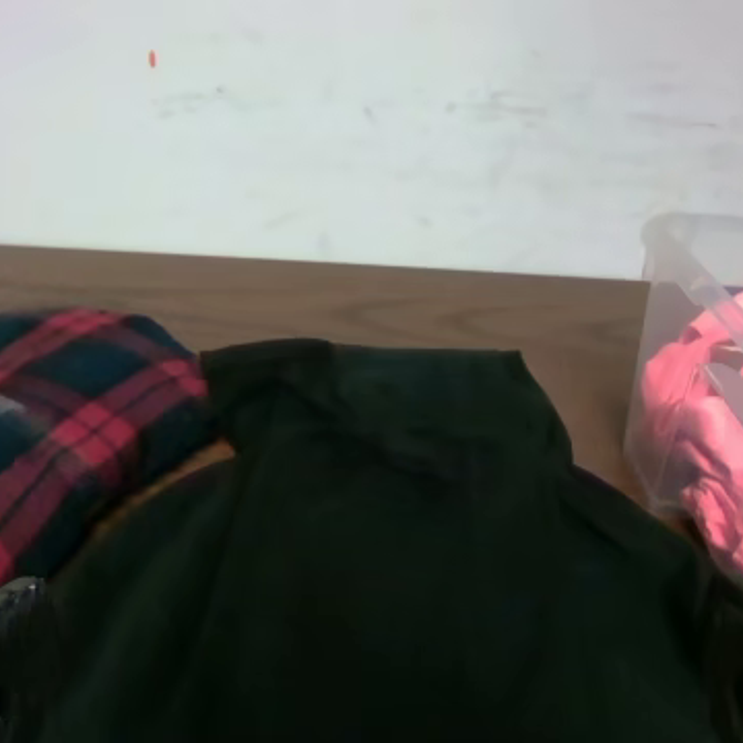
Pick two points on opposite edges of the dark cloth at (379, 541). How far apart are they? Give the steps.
Physical span ≈ 24.0 cm
Opposite edges: (101, 542), (679, 540)
Apparent span = sqrt((679 - 101)^2 + (542 - 540)^2) = 578 px
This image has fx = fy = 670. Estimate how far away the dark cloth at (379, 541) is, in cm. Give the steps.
Depth = focal length * physical span / apparent span = 670 * 24.0 / 578 = 27.8 cm
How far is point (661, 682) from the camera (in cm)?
22.7
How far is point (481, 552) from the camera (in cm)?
27.0
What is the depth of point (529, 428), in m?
0.347
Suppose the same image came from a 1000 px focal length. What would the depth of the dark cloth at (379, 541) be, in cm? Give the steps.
Depth = focal length * physical span / apparent span = 1000 * 24.0 / 578 = 41.5 cm
